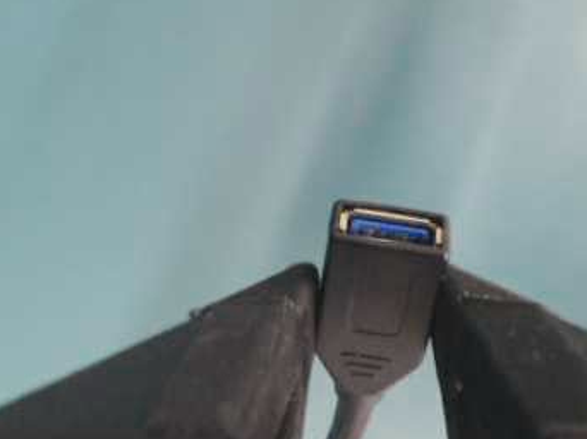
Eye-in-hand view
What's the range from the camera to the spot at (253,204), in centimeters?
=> 39.5
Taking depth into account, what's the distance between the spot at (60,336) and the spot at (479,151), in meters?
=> 0.185
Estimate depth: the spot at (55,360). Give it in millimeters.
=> 363
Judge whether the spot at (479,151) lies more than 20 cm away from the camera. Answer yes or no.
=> yes
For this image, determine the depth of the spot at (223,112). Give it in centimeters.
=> 38.7
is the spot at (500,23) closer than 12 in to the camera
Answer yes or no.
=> no
